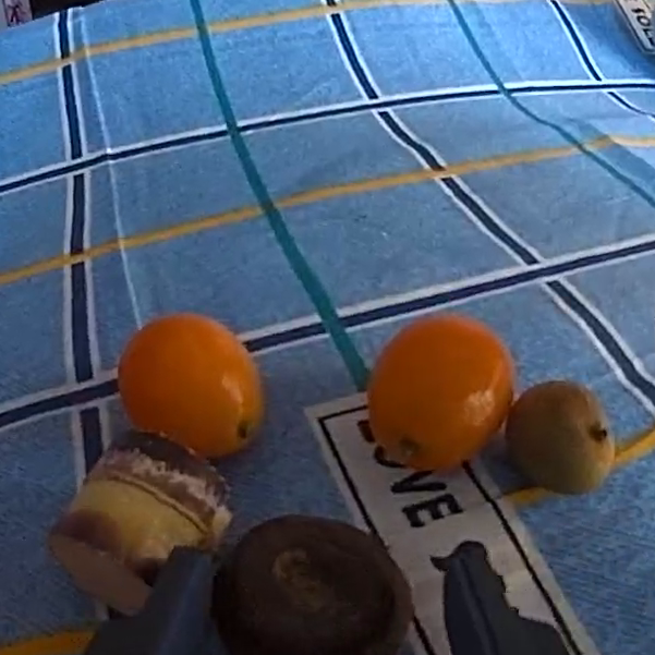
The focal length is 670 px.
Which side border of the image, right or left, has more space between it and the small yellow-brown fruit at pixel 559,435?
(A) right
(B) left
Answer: (B)
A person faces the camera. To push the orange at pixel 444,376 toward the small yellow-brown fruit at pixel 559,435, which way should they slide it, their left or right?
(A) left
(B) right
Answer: (A)
